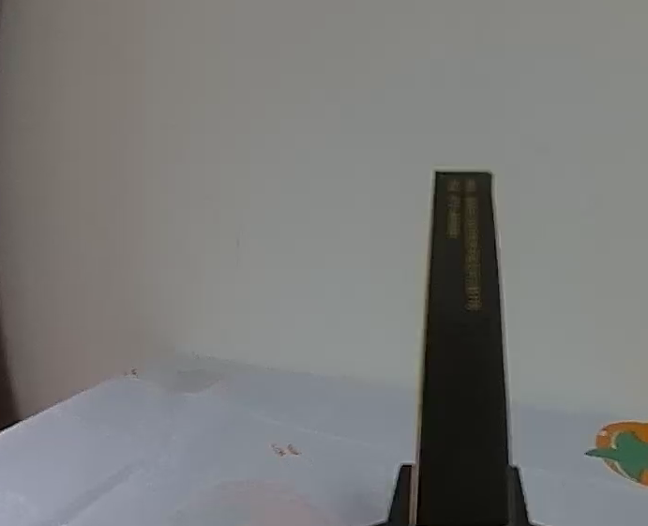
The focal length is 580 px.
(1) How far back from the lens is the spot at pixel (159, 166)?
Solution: 55.7 centimeters.
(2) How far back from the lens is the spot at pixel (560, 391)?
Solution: 40.4 centimeters.
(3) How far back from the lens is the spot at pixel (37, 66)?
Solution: 64.0 centimeters.
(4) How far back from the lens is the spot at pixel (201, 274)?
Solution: 55.3 centimeters.
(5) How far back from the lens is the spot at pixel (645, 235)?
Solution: 35.6 centimeters.
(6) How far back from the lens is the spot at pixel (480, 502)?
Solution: 7.6 centimeters.
